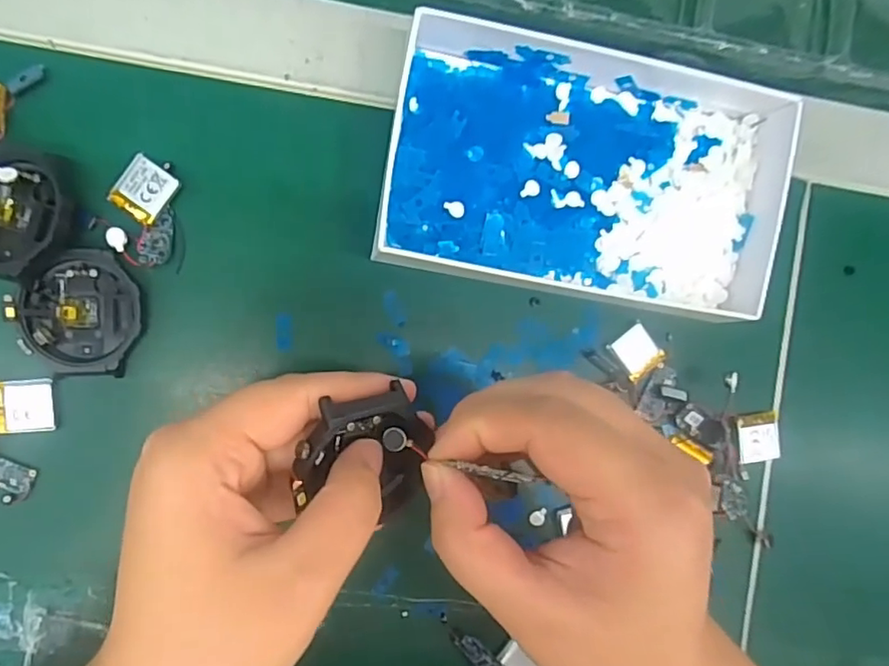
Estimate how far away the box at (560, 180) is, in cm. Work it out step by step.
Endpoints: (391, 131), (786, 205)
Actual span ≈ 17.8 cm
Span in the image = √((786 - 391)² + (205 - 131)²) = 402 px
Focal length ≈ 580 px
Distance = focal length · actual span / span in the image = 580 · 17.8 / 402 = 25.7 cm
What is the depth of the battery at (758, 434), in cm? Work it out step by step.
Endpoints: (758, 412), (758, 463)
Actual span ≈ 2.5 cm
Span in the image = 463 - 412 = 51 px
Distance = focal length · actual span / span in the image = 580 · 2.5 / 51 = 28.4 cm
